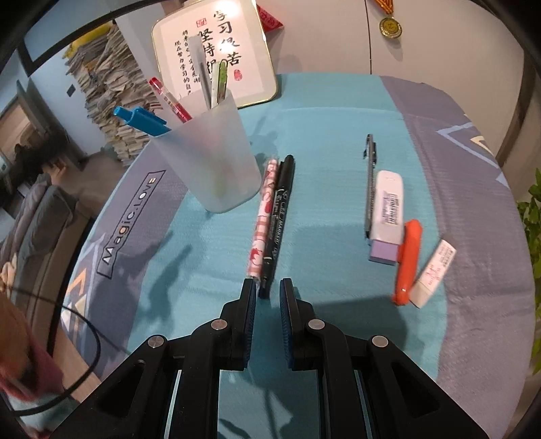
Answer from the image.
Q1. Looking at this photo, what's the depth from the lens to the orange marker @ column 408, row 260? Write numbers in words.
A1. twelve centimetres

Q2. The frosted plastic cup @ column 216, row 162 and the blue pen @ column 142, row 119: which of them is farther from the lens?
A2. the frosted plastic cup

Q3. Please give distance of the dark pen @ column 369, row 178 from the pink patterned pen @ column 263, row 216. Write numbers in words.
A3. ten centimetres

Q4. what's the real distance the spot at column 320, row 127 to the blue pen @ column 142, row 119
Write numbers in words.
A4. twenty centimetres

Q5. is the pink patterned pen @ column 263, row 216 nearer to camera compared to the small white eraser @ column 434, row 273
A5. nope

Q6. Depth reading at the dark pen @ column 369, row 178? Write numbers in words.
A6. seventeen centimetres

